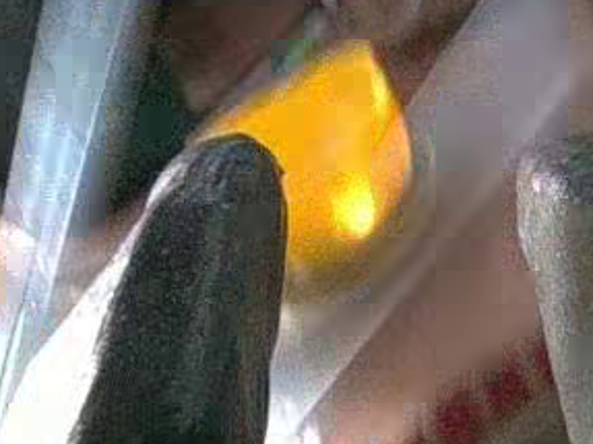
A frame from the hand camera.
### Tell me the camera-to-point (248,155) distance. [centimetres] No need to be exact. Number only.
9

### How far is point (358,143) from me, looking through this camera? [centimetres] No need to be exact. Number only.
33

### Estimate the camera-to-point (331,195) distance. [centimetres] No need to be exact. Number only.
33

